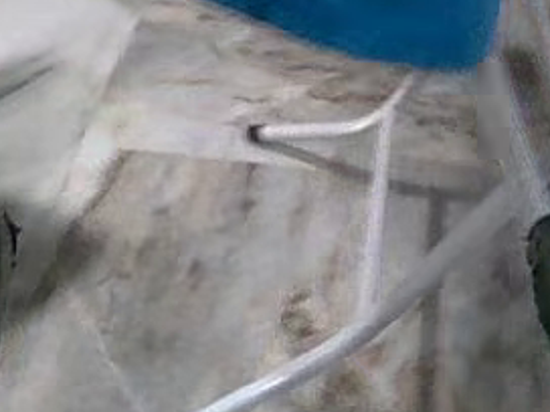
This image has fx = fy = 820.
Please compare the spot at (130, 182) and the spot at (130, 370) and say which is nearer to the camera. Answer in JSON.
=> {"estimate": "spot at (130, 370)"}
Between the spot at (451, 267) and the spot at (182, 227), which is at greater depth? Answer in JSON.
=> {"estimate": "spot at (182, 227)"}
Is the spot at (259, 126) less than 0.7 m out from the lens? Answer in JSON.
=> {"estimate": false}
